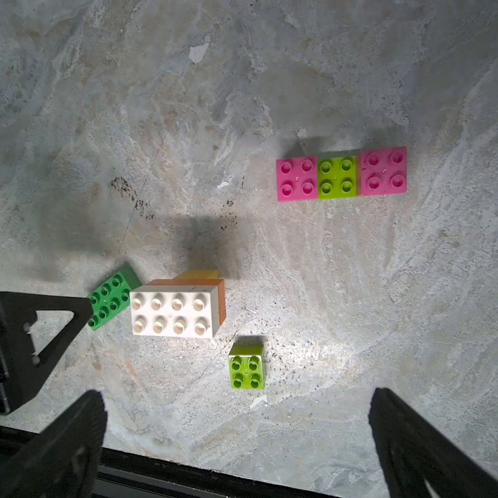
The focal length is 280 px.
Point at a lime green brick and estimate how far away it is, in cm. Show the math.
Pixel: (246, 364)
Edge pixels: (229, 367), (263, 366)
Size in the image = sqrt((263 - 229)**2 + (367 - 366)**2) = 34 px
True size ~ 3.2 cm
Distance from the camera = focal length * true size / size in the image = 280 * 3.2 / 34 = 26.4 cm
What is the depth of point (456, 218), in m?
0.23
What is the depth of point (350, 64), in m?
0.23
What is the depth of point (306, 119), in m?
0.24
